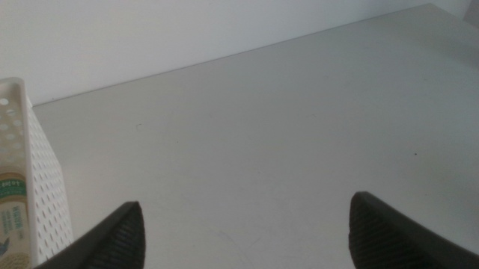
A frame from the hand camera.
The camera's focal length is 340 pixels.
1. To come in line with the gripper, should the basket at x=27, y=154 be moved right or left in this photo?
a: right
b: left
a
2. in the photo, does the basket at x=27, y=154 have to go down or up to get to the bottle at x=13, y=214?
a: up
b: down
b
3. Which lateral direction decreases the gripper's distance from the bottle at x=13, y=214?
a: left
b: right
a
